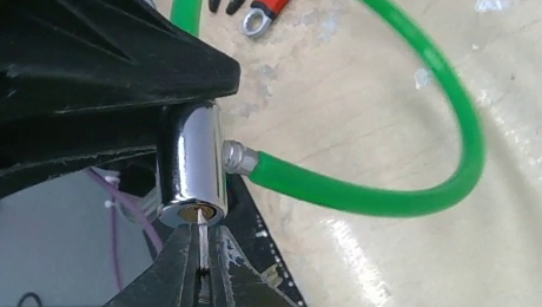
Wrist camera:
The camera sees the small silver key seen at (200, 227) at a depth of 5 inches.
From the viewpoint of this photo, point (325, 188) is 7 inches away.
The z-distance from the camera to point (517, 37) is 15 inches.
The range from the camera to point (391, 92) is 17 inches.
Of the two, point (359, 296) and point (35, 134), the one nearest the camera is point (35, 134).
From the lens, point (511, 25) is about 15 inches away.
Point (391, 92) and the small silver key seen at (200, 227) are 13 inches apart.
The depth of point (21, 206) is 27 inches.
